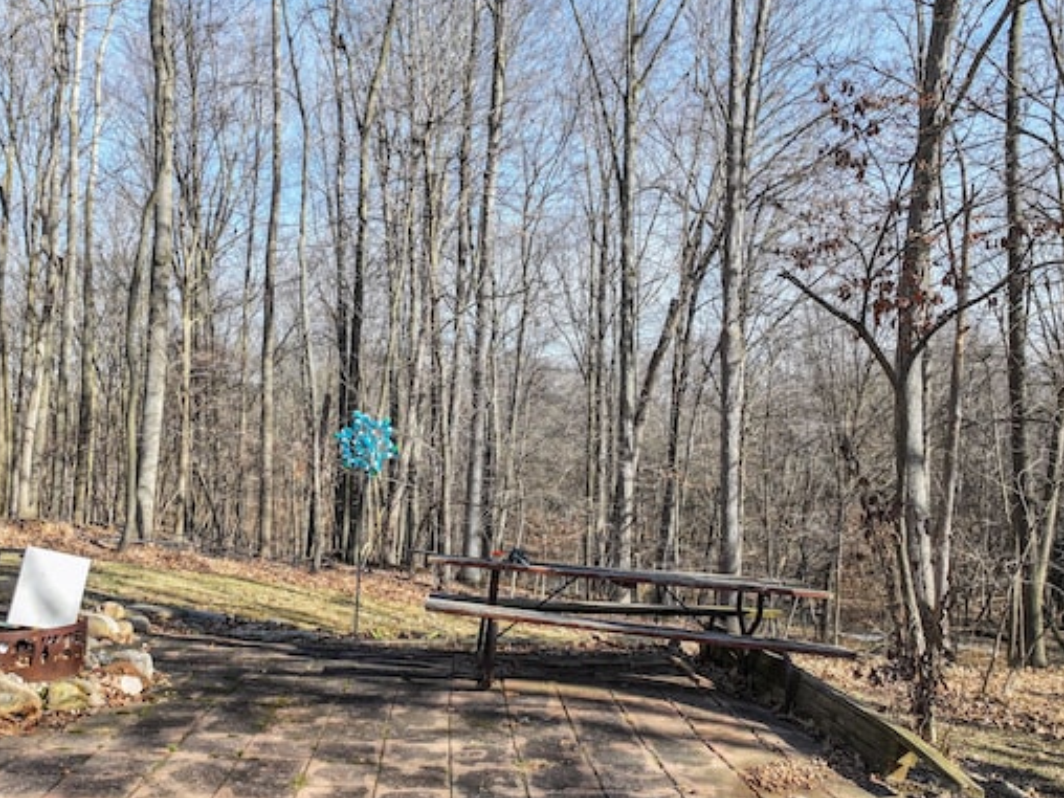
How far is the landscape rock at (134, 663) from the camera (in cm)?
495.3
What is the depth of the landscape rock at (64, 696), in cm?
441.4
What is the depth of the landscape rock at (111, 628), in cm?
564.5
